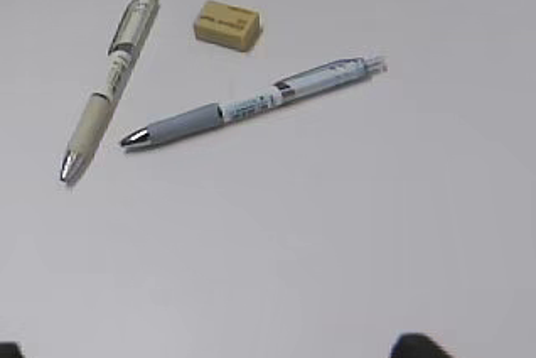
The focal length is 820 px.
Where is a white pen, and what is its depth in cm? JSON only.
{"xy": [140, 12], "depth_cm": 46.6}
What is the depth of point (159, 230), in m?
0.392
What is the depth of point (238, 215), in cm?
39.3
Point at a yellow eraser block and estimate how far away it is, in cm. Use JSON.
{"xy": [231, 26], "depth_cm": 44.8}
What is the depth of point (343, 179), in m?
0.398
